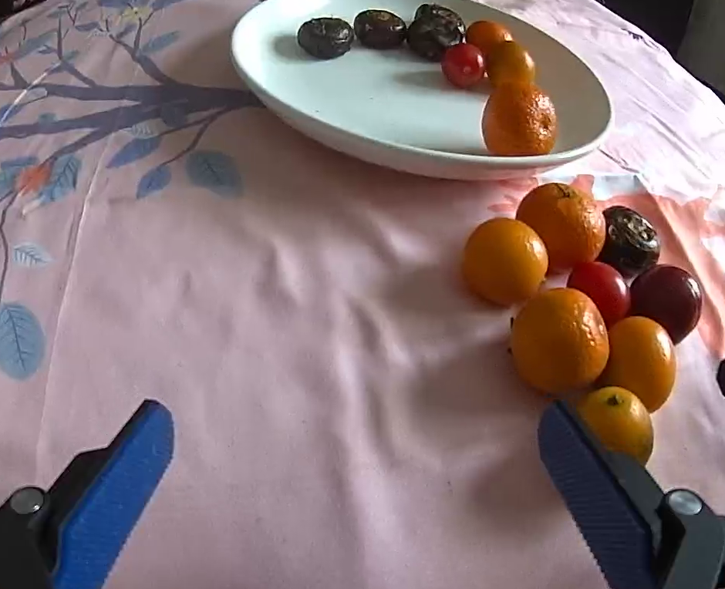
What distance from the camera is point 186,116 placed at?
0.256 metres

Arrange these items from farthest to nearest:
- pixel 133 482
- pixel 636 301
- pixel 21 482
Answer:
1. pixel 636 301
2. pixel 21 482
3. pixel 133 482

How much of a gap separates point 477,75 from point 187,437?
0.887 ft

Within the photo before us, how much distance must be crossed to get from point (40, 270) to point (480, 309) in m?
0.200

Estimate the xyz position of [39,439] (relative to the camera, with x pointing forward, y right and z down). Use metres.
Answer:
(0.140, -0.118, 0.055)

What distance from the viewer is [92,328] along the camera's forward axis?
0.170 m

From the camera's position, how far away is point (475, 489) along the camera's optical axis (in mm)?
152

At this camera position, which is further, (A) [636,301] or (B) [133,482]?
(A) [636,301]

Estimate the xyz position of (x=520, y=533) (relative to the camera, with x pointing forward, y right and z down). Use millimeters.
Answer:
(143, 55, 83)

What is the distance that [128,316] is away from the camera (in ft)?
0.579

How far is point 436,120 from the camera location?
0.270 m

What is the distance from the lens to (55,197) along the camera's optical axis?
0.685 feet

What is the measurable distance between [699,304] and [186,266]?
23.2cm

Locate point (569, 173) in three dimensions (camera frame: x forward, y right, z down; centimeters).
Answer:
(25.8, 12.4, -7.1)

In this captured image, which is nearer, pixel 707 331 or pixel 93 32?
pixel 707 331

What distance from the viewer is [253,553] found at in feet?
0.429

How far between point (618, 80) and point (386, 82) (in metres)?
0.238

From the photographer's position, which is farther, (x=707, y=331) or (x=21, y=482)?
(x=707, y=331)

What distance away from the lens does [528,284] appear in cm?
18.5

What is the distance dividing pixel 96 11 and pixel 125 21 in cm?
6.0

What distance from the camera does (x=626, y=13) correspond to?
1.247 m

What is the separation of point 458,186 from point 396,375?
0.114 meters

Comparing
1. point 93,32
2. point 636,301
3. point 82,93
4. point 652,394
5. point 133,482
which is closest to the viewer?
point 133,482
